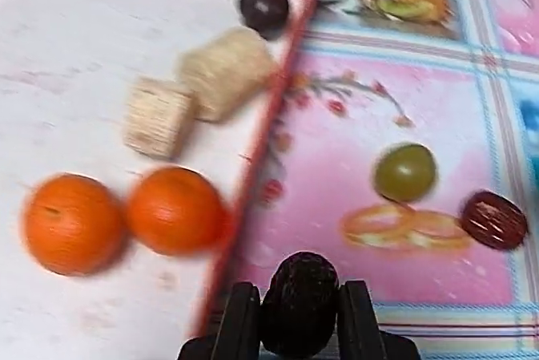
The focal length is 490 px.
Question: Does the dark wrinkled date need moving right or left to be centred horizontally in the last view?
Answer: Left.

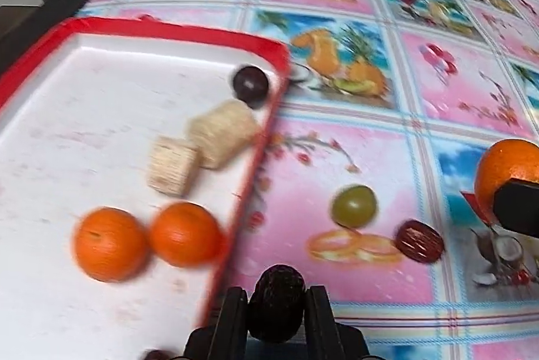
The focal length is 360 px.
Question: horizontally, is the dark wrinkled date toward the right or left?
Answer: Right.

